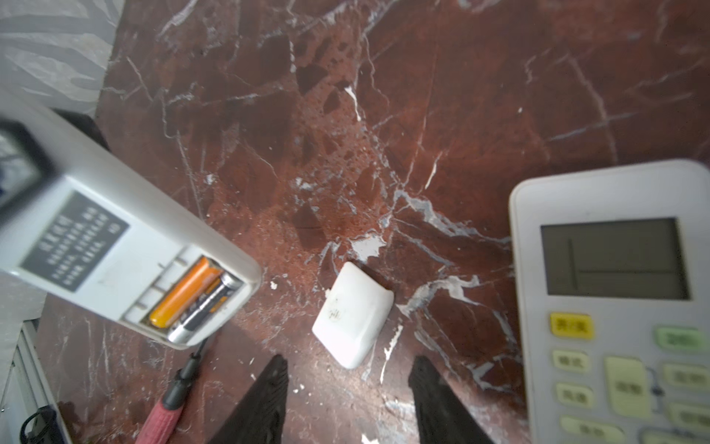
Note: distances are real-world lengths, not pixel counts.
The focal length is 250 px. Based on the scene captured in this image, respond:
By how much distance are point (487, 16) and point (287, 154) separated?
5.67 inches

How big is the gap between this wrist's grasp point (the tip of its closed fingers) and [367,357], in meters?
0.05

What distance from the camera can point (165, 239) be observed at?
0.09m

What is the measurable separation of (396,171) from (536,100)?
0.07m

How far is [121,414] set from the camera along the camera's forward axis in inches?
10.34

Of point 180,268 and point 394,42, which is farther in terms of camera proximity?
point 394,42

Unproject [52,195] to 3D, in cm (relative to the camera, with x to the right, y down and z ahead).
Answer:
(-9.1, -0.8, 7.7)

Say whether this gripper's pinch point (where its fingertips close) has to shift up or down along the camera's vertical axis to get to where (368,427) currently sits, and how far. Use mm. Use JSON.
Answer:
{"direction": "down", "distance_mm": 54}

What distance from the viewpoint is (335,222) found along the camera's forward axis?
163mm

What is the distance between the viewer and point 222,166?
9.05 inches

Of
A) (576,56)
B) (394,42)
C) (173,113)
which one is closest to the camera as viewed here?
(576,56)

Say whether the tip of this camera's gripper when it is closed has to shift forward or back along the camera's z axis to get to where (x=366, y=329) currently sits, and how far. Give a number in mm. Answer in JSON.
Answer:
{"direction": "forward", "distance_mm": 44}

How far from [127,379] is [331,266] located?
0.28 m

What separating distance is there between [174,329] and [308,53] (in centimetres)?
19.3

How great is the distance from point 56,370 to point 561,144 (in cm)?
62.7

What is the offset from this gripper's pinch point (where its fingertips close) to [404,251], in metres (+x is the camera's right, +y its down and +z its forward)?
(0.034, -0.036, 0.045)

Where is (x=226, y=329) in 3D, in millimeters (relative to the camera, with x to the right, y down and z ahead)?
(-95, 80, 200)

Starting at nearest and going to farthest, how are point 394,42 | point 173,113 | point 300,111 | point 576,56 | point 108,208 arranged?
point 108,208 < point 576,56 < point 394,42 < point 300,111 < point 173,113

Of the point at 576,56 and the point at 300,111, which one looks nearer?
the point at 576,56

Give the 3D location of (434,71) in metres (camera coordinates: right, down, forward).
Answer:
(0.051, -0.082, 0.144)

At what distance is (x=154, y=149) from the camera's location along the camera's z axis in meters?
0.30

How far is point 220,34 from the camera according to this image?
26.0 centimetres

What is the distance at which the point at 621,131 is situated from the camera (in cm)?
10.2

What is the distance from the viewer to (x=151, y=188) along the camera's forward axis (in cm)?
9.1

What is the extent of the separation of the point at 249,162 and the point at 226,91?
84 millimetres

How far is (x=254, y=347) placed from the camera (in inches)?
7.23

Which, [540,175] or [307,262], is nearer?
[540,175]
